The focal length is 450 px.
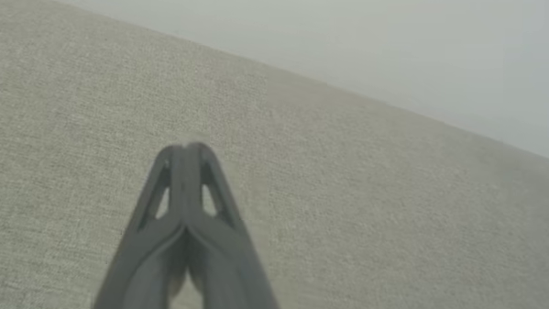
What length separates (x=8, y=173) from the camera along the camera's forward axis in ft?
0.723

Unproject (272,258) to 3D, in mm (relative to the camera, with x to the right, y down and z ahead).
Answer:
(-2, 57, 257)

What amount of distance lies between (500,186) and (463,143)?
0.224 ft

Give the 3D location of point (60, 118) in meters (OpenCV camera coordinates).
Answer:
(-0.135, -0.022, 0.268)

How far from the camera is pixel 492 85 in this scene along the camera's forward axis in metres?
0.730

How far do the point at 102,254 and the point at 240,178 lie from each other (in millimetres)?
109

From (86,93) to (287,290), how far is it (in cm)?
18.6

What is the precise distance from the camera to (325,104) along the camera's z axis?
436mm

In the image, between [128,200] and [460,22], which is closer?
[128,200]

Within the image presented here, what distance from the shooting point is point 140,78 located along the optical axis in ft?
1.129

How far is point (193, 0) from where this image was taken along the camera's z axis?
0.590 m

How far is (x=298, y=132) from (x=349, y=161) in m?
0.046

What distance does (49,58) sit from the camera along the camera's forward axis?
1.041ft

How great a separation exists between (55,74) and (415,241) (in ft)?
0.904

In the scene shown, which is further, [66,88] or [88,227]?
[66,88]

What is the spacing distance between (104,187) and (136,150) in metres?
0.040

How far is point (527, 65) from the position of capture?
71.4cm

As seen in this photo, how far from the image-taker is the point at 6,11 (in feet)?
1.174

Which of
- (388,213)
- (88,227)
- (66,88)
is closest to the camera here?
(88,227)

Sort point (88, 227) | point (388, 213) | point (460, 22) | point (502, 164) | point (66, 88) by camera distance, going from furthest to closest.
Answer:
point (460, 22)
point (502, 164)
point (388, 213)
point (66, 88)
point (88, 227)

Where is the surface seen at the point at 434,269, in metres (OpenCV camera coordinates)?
(0.101, 0.073, 0.310)

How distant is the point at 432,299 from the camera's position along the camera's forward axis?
28.9 cm

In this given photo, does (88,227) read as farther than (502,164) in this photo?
No
